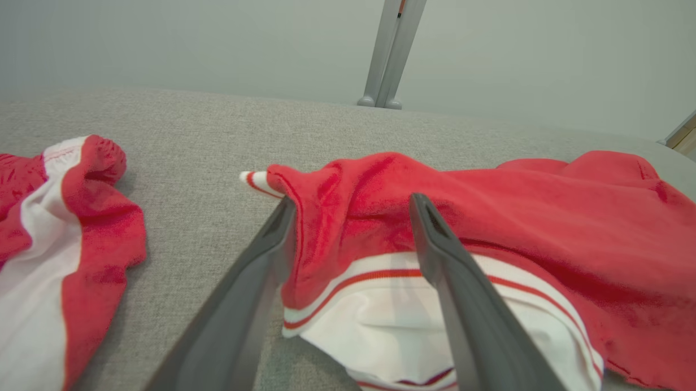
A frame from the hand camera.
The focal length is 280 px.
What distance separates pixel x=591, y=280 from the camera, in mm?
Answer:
I'd estimate 123 mm.
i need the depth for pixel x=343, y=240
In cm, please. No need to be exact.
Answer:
Depth: 12 cm.
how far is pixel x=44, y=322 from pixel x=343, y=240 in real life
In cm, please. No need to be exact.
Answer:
Roughly 12 cm in a straight line.
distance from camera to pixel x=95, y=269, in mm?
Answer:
The camera is 118 mm from pixel x=95, y=269.
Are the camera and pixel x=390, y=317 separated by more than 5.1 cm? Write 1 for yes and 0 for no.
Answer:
1
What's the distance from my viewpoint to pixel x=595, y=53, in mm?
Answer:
The depth is 599 mm.
